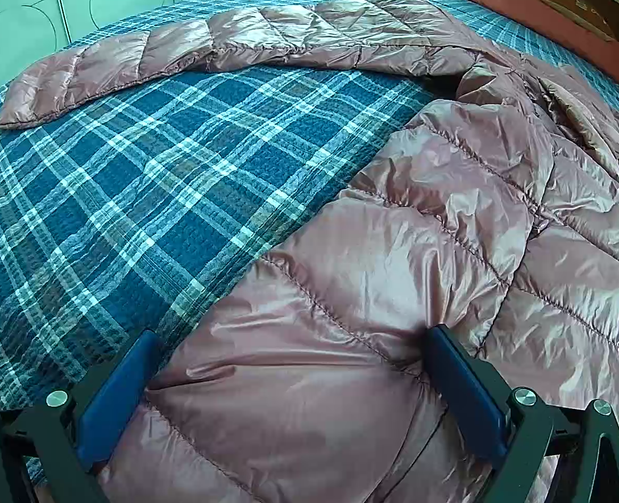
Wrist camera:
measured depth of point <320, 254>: 10.3 cm
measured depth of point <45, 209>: 11.7 cm
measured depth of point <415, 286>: 10.1 cm
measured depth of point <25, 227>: 11.0 cm
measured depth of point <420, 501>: 6.6 cm
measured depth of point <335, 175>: 14.4 cm
